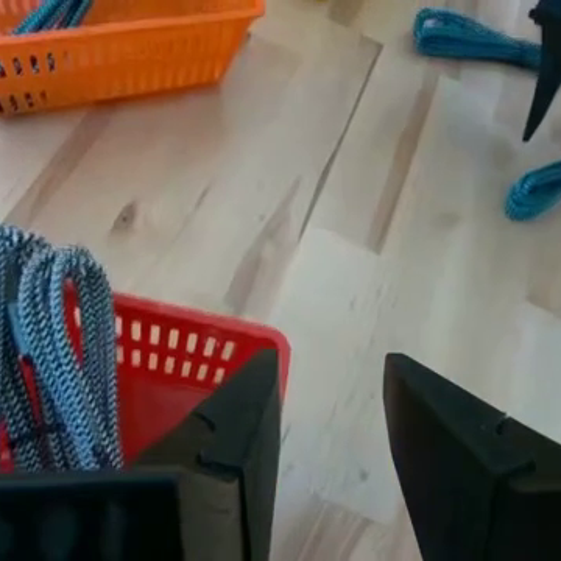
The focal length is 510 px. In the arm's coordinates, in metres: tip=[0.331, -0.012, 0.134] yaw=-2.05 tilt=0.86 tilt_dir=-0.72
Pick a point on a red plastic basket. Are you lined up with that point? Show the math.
Red plastic basket: at (187, 357)
Going straight down, the gripper lands at: (238, 462)
Error right in the image: about -0.028 m
Error up in the image: about 0.035 m
Image right, in the arm's axes = (cos(yaw), sin(yaw)) = (cos(-2.05), sin(-2.05)) = (-0.461, -0.887)
Image up, in the arm's axes = (-sin(yaw), cos(yaw)) = (0.887, -0.461)
Move = error right * image right + error up * image up = -0.028 * (-0.461, -0.887) + 0.035 * (0.887, -0.461) = (0.044, 0.009) m
Goal = tip + move = (0.331, -0.012) + (0.044, 0.009) = (0.375, -0.003) m
Length of the move = sqrt(0.044^2 + 0.009^2) = 0.045 m
Lined up (within 0.02 m)? 0.045 >= 0.02, so no
